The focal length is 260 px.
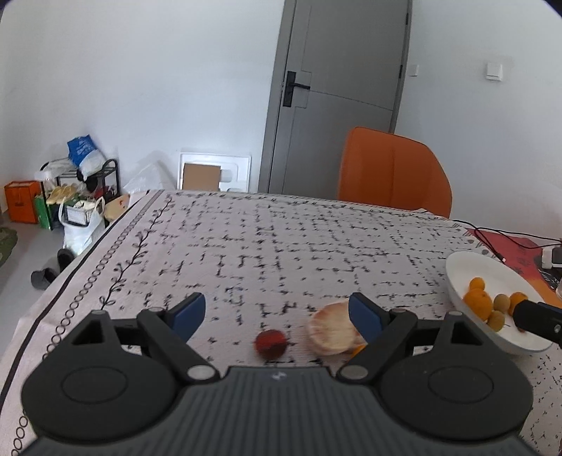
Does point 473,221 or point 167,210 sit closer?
point 167,210

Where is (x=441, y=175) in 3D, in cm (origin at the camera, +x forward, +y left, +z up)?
(78.4, -57.9, 21.0)

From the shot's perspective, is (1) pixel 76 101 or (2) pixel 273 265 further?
(1) pixel 76 101

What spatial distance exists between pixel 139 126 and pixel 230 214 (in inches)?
59.54

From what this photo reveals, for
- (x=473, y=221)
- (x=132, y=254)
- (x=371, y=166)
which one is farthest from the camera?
(x=473, y=221)

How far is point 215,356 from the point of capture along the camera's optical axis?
185mm

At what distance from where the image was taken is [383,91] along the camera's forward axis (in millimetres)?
1490

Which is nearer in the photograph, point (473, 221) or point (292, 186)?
point (473, 221)

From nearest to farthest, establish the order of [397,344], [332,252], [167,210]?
[397,344]
[332,252]
[167,210]

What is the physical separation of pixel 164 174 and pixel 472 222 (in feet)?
5.690

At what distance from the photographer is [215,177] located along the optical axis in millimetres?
1616

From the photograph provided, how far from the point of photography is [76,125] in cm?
134.0

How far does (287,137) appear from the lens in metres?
1.598

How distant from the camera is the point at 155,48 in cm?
121.1

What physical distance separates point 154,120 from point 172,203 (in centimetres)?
139.6

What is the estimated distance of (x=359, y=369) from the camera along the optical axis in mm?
60

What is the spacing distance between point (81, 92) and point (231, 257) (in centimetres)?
192.3

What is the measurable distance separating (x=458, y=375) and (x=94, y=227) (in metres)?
1.661

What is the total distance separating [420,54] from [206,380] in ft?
6.275

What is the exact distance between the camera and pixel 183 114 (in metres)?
1.464

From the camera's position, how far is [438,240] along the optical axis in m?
0.428

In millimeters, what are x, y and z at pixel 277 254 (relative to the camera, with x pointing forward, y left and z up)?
(324, 2, -24)

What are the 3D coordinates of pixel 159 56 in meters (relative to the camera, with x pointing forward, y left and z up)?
(1.246, 0.759, 1.133)
